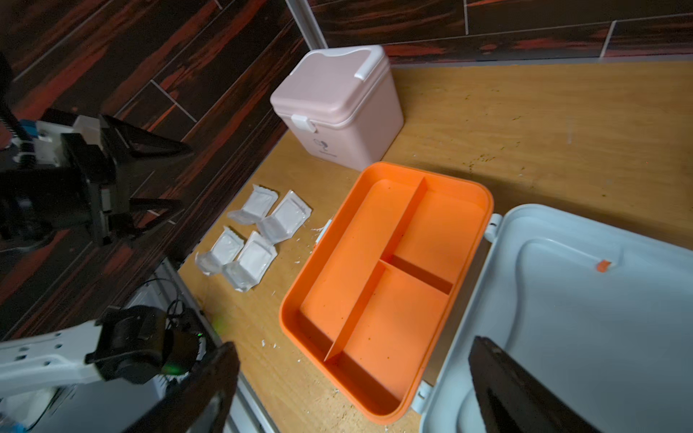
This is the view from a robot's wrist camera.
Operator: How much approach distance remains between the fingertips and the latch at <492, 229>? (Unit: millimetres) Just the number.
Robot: 126
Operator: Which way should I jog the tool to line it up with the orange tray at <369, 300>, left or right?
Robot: right
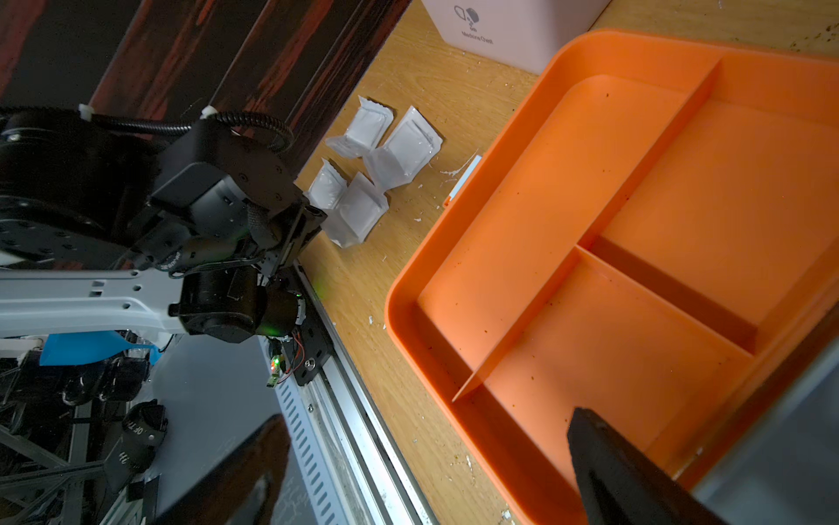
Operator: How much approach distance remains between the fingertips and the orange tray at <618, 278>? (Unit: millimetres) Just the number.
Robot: 63
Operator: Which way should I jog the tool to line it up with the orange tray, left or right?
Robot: right
